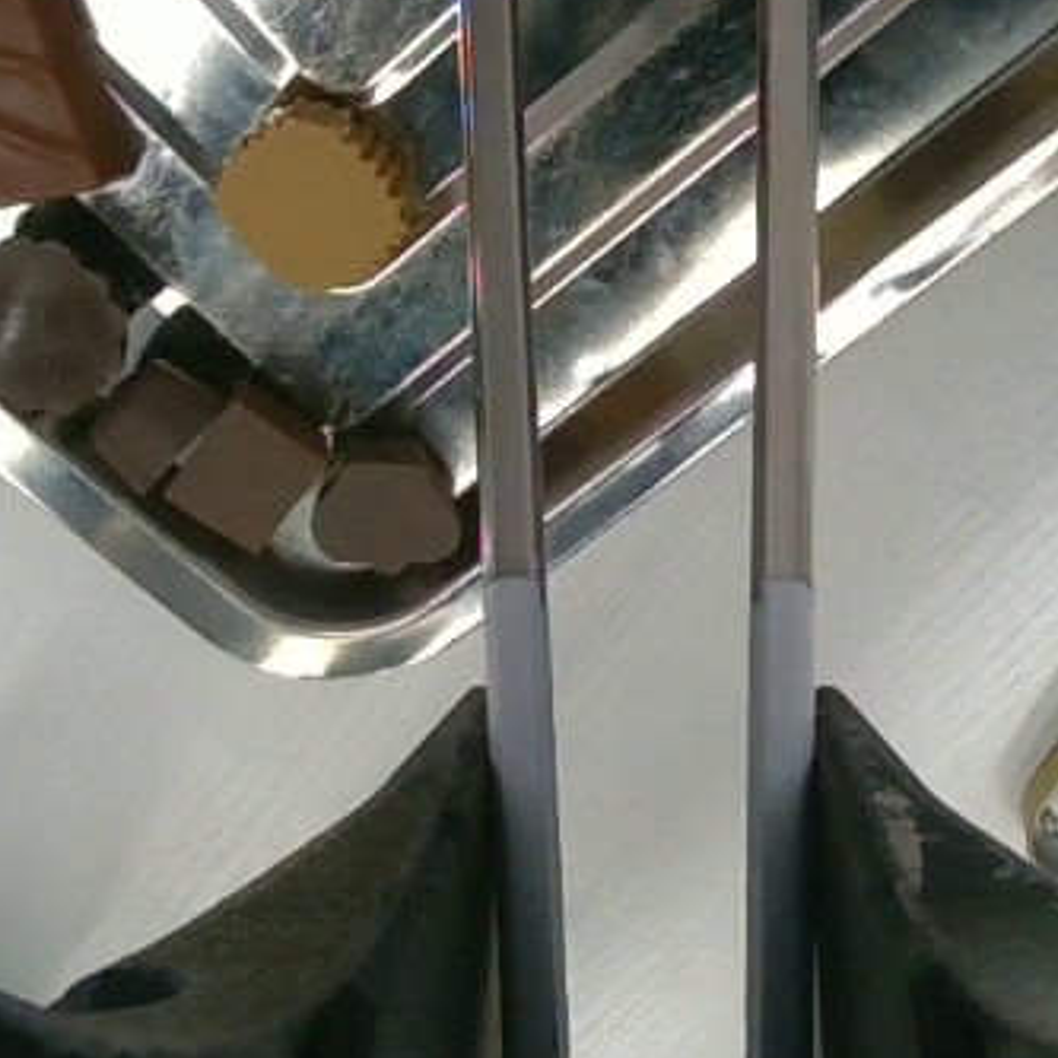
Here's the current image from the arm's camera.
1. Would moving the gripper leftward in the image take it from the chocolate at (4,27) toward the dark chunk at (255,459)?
No.
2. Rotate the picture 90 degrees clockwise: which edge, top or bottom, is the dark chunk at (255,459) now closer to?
Top.
